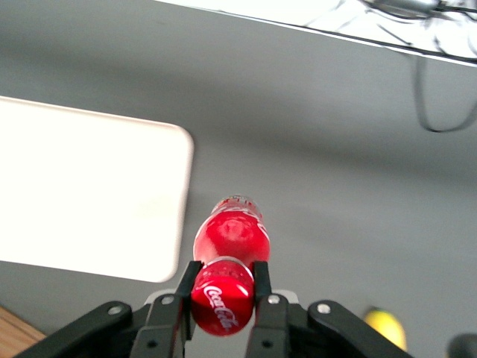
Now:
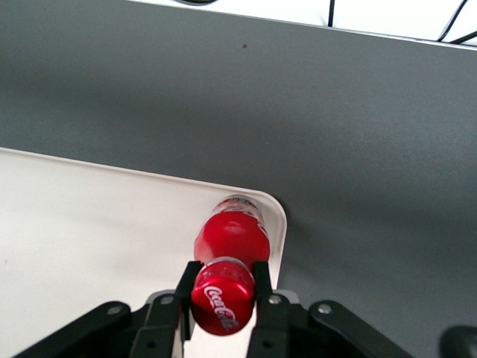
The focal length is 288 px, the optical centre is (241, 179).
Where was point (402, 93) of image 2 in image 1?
[272, 63]
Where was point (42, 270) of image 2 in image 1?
[28, 184]
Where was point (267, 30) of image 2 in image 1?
[181, 15]
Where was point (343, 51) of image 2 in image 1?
[233, 32]
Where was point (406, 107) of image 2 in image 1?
[274, 72]
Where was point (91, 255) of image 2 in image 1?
[63, 173]
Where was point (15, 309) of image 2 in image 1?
[11, 211]
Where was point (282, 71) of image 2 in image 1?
[192, 46]
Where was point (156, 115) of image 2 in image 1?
[105, 75]
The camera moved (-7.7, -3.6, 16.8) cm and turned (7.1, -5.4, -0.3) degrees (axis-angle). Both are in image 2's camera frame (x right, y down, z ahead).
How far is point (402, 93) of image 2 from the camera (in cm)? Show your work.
Same point in image 1: (272, 63)
Lens distortion: small
Corrected for the turn = (272, 63) rotated by (-7.1, 5.4, 0.3) degrees = (299, 102)
Disparity in x = 299 - 402 = -103 px
Pixels from centre = 299 - 241 = 58 px
Depth = (focal length * move right - pixels from centre * move ahead) / disparity = (288 * (-7.7) - 58 * 16.8) / (-103) = (-2217.6 - 974.4) / (-103) = -3192 / (-103) = 31.0 cm
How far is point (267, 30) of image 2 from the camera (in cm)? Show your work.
Same point in image 1: (181, 15)
Lens distortion: small
Corrected for the turn = (181, 15) rotated by (-7.1, 5.4, 0.3) degrees = (212, 61)
Disparity in x = 212 - 267 = -55 px
Pixels from centre = 212 - 241 = -29 px
Depth = (focal length * move right - pixels from centre * move ahead) / disparity = (288 * (-7.7) - (-29) * 16.8) / (-55) = (-2217.6 - (-487.2)) / (-55) = -1730.4 / (-55) = 31.5 cm
